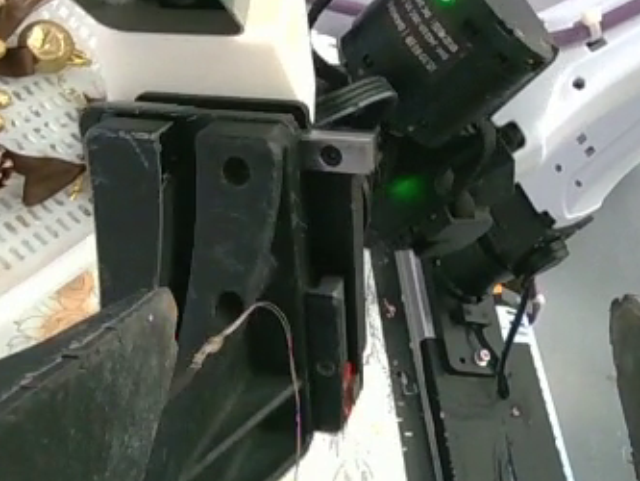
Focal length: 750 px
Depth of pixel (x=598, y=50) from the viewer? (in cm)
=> It's about 33.5 cm away.
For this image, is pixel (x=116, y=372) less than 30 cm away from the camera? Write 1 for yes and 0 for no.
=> 1
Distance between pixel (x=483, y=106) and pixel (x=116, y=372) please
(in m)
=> ~0.172 m
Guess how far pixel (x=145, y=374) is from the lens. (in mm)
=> It's 137 mm away.
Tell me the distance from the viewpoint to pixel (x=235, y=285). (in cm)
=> Depth: 18.9 cm.
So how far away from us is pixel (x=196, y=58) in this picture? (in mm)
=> 199 mm, roughly.
